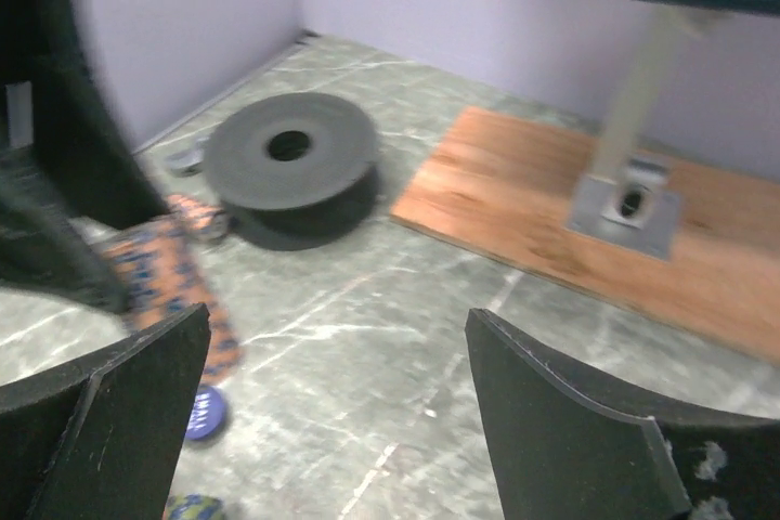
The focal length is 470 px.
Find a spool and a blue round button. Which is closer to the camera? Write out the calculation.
Spool: pixel (293, 172), depth: about 49.4 cm
Blue round button: pixel (209, 408), depth: about 39.6 cm
Comparison: 39.6 < 49.4
Answer: blue round button
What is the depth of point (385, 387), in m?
0.409
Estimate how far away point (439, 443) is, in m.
0.376
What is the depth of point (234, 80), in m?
0.785
